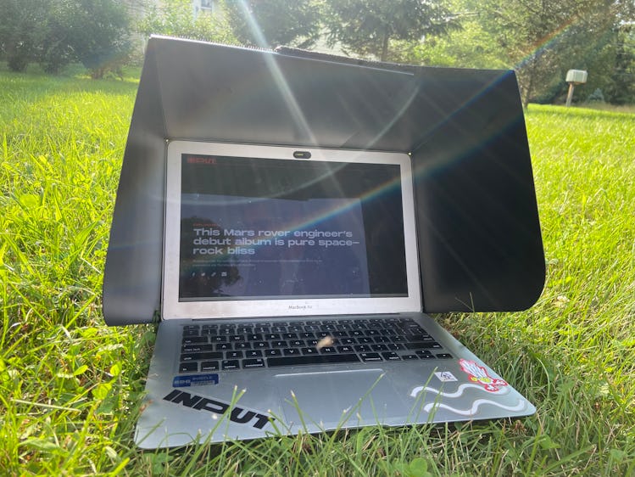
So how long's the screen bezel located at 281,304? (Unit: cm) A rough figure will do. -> 29 centimeters
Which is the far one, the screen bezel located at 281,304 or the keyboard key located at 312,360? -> the screen bezel
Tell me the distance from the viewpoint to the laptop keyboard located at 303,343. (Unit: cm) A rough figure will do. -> 53 centimeters
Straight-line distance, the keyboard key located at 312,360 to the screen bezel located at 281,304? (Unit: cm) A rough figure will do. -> 11 centimeters
